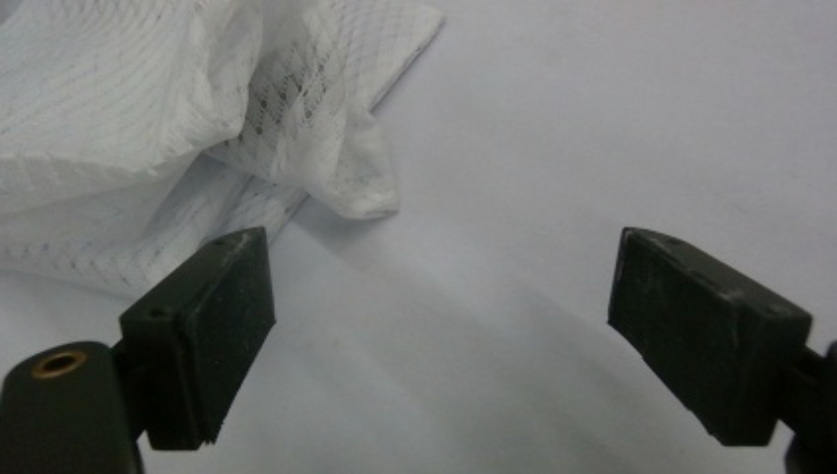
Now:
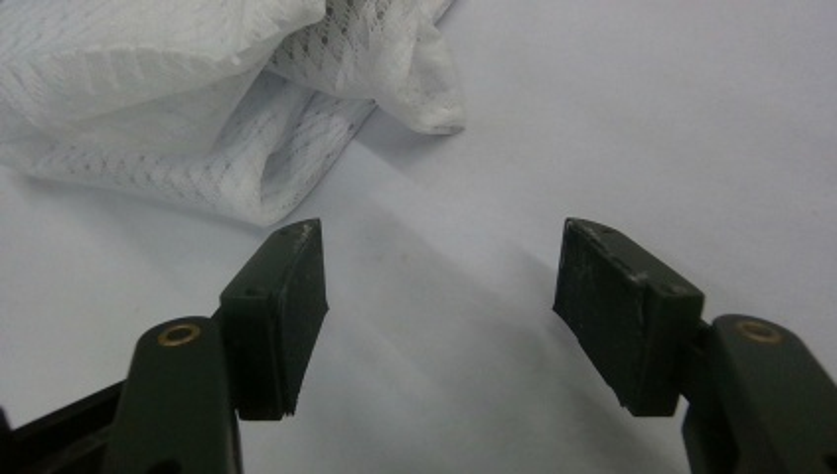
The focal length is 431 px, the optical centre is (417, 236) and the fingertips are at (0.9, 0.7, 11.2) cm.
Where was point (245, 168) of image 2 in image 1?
[175, 256]
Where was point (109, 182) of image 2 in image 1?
[30, 267]
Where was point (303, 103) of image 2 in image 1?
[240, 186]
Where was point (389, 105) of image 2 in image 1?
[320, 196]
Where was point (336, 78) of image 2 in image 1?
[270, 165]
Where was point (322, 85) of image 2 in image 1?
[258, 171]
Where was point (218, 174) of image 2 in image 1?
[146, 262]
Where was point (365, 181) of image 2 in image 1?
[300, 264]
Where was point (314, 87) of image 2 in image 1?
[251, 172]
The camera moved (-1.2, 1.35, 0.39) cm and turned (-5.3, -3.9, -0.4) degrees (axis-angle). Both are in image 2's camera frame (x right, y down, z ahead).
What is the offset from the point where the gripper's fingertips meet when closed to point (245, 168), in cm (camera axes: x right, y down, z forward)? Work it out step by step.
Match in image 1: (175, 256)
Lens distortion: small
Without the rotation = (175, 256) rotated by (5.3, 3.9, 0.4) degrees = (212, 215)
Disparity in y = 215 - 168 = 47 px
Pixels from centre = 215 - 236 = -21 px
Depth = (focal length * move down - pixels from centre * move ahead) / disparity = (431 * 1.35 - (-21) * 0.39) / 47 = (581.85 - (-8.19)) / 47 = 590.04 / 47 = 12.6 cm
Right of the camera = (x - centre x) * depth / focal length = (245 - 417) * 12.6 / 431 = -5.0 cm
Down from the camera = (y - centre y) * depth / focal length = (168 - 236) * 12.6 / 431 = -2.0 cm
From the fingertips = (right, down, depth) - fingertips = (-5.0, -2.0, 12.6) - (0.9, 0.7, 11.2) = (-5.9, -2.7, 1.4) cm
Would the fingertips close on that exact spot? no
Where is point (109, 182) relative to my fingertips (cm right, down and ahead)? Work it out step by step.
Match in image 1: (30, 267)
Lens distortion: small
Without the rotation = (30, 267) rotated by (5.3, 3.9, 0.4) degrees = (81, 224)
Disparity in y = 224 - 182 = 42 px
Pixels from centre = 224 - 236 = -12 px
Depth = (focal length * move down - pixels from centre * move ahead) / disparity = (431 * 1.35 - (-12) * 0.39) / 42 = (581.85 - (-4.68)) / 42 = 586.53 / 42 = 14.0 cm
Right of the camera = (x - centre x) * depth / focal length = (109 - 417) * 14.0 / 431 = -10.0 cm
Down from the camera = (y - centre y) * depth / focal length = (182 - 236) * 14.0 / 431 = -1.8 cm
From the fingertips = (right, down, depth) - fingertips = (-10.0, -1.8, 14.0) - (0.9, 0.7, 11.2) = (-10.9, -2.5, 2.8) cm
Would the fingertips close on that exact spot? no
